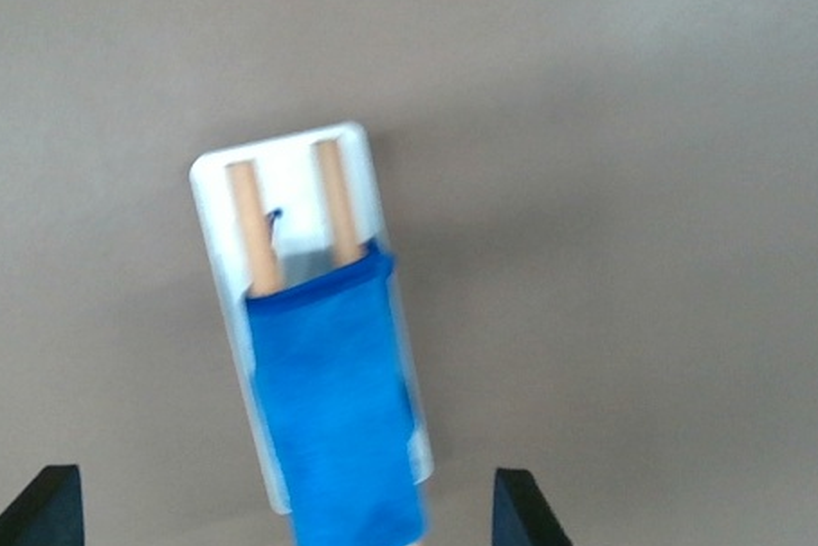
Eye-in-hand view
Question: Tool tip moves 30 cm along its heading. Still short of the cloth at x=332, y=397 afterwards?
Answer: no

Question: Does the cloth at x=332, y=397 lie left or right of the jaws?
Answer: right

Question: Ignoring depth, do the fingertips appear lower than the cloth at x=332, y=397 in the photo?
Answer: yes

